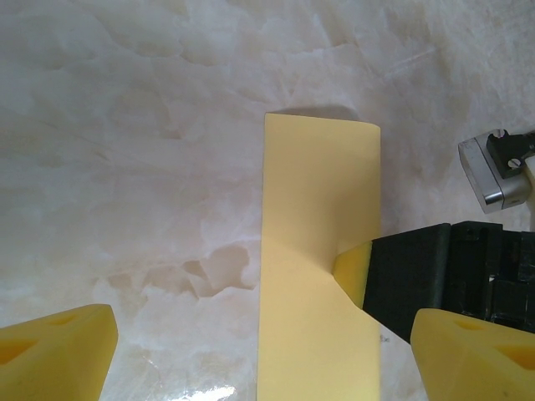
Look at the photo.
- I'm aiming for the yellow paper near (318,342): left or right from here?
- Confirmed: right.
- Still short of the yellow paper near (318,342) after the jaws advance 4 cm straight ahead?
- Yes.
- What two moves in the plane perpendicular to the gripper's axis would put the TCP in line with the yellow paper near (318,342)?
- Go 3.7 cm right and 11.1 cm down.
